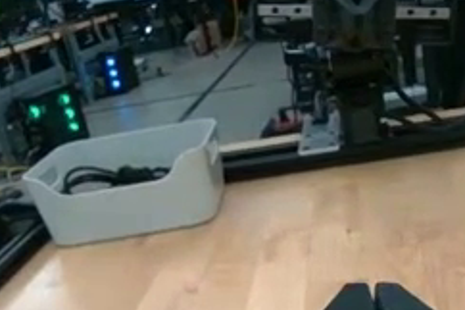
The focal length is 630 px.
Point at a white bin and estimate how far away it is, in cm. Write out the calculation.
Pixel: (175, 203)
Opposite edges: (35, 201), (220, 167)
Apparent size = √((220 − 35)² + (201 − 167)²) = 188 px
True size ≈ 19.1 cm
Depth = focal length × true size / apparent size = 630 × 19.1 / 188 = 64.0 cm
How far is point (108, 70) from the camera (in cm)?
529.5
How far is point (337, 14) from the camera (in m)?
0.534
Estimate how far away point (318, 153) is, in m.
0.747
